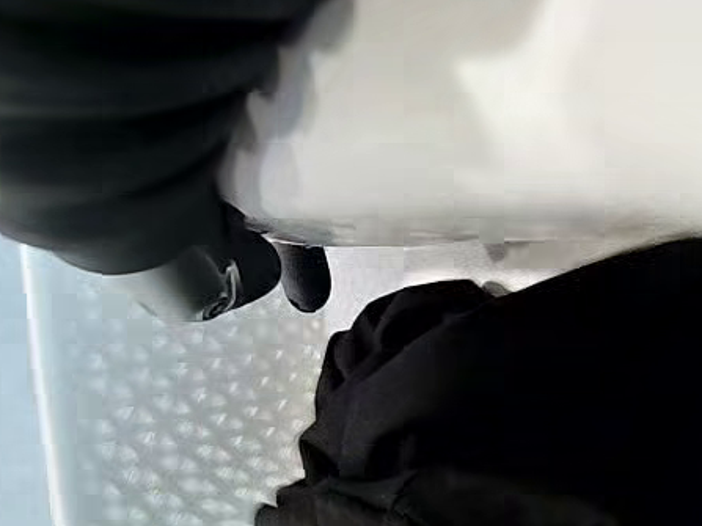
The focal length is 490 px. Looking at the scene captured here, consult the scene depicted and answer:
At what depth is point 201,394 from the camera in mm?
199

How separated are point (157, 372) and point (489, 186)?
15.4 cm

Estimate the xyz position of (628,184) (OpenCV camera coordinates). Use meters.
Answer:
(0.047, -0.013, 0.083)

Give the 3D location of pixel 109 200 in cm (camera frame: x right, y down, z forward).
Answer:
(-3.2, -0.8, 7.0)

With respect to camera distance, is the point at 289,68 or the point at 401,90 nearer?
the point at 289,68

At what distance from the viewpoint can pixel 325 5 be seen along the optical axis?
0.236 feet

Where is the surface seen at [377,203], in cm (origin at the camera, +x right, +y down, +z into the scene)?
(0.5, -1.2, 10.0)

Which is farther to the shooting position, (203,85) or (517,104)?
(517,104)

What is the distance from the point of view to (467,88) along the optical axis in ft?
0.28

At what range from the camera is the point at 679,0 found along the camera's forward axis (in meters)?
0.07

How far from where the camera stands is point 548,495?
70 mm

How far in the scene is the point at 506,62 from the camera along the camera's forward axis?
8.1 cm

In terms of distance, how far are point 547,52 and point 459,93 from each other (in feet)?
0.05

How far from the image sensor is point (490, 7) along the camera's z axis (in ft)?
0.26

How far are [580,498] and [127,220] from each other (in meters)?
0.07

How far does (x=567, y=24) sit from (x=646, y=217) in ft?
0.12

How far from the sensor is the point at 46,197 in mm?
92

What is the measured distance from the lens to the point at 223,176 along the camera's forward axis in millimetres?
71

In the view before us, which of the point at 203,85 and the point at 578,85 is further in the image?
the point at 578,85
